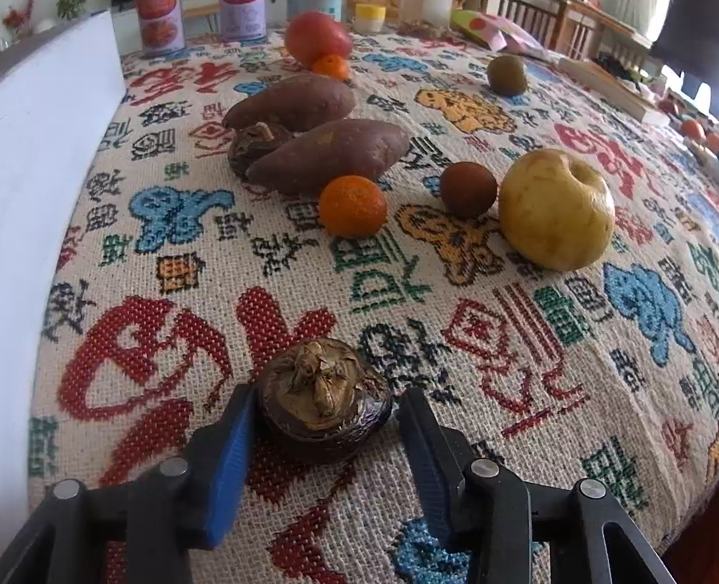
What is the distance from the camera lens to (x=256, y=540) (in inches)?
3.72

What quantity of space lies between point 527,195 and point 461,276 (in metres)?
0.050

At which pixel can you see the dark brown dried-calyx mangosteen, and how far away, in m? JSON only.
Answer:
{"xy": [323, 397], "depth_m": 0.102}

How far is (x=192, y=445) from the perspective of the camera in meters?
0.083

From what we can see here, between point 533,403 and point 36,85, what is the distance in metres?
0.285

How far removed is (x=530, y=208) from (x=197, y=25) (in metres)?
2.776

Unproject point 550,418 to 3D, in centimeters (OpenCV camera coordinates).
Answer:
(7.8, 5.0, 13.1)

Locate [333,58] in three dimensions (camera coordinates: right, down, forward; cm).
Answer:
(-1.9, -21.6, 29.9)

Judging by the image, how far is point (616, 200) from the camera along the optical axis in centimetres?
24.8

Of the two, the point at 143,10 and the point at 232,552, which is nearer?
the point at 232,552

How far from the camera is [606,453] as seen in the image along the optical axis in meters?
0.121

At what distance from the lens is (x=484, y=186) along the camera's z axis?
18.6 cm

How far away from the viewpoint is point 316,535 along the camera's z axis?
98 millimetres

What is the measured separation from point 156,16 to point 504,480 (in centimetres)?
56.5

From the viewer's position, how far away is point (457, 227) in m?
0.195

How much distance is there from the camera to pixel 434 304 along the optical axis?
160 millimetres

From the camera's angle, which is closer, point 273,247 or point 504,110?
point 273,247

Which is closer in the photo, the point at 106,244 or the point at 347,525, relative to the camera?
the point at 347,525
